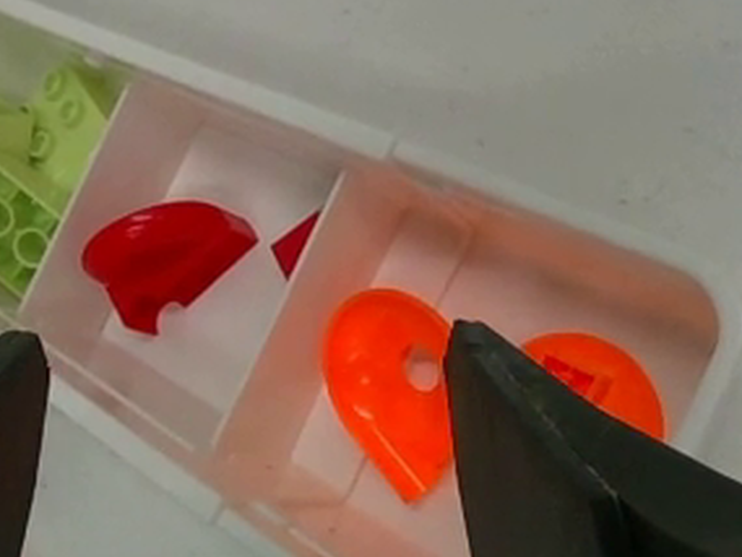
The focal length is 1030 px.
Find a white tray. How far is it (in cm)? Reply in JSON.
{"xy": [451, 253], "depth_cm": 28.5}
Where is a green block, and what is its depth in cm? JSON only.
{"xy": [1, 214], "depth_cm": 34.4}
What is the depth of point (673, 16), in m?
0.274
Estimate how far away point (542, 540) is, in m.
0.095
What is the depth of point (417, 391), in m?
0.271
